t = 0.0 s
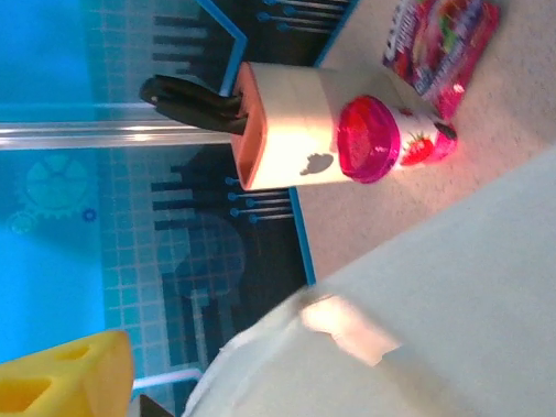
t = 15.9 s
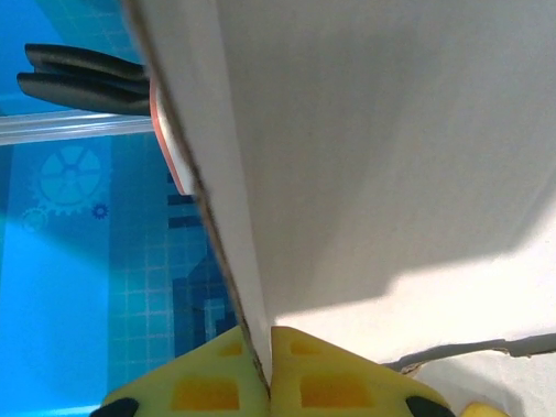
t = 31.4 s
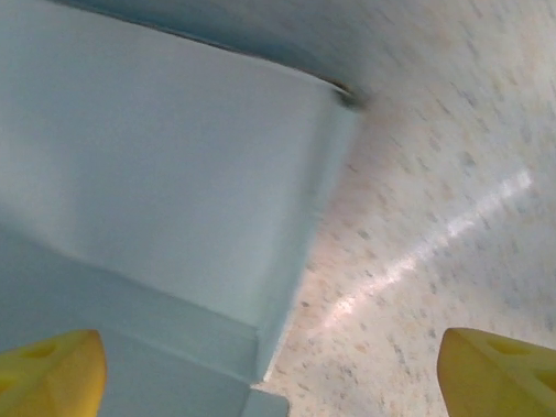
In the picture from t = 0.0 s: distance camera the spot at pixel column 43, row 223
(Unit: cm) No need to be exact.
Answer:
It's roughly 81 cm from the lens.
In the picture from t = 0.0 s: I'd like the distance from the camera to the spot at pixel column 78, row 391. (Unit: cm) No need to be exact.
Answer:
Depth: 7 cm.
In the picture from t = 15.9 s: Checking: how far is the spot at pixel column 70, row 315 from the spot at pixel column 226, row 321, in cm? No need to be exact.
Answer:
roughly 26 cm
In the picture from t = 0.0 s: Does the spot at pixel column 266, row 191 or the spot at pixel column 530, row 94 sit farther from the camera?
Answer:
The spot at pixel column 266, row 191, I'd say.
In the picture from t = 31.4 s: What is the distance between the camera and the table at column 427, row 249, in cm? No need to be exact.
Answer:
About 18 cm from the camera.
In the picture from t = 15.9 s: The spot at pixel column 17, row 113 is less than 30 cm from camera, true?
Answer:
no
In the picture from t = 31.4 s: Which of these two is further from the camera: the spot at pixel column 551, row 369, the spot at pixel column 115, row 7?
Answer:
The spot at pixel column 115, row 7 is deeper.
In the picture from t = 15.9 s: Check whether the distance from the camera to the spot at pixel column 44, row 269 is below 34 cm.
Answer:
no
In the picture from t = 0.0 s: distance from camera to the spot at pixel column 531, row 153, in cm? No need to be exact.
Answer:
It's 40 cm away.
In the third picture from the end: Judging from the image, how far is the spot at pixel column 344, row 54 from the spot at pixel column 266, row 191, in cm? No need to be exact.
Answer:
roughly 38 cm
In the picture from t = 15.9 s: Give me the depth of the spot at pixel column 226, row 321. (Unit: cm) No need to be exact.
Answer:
Somewhere near 72 cm.
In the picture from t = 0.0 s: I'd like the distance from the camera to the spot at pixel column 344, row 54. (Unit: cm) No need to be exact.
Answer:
70 cm from the camera.
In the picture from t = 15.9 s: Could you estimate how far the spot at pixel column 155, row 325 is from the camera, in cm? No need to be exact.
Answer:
I'd estimate 71 cm.
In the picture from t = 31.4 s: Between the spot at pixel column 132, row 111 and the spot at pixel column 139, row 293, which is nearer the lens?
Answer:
I'd say the spot at pixel column 132, row 111.
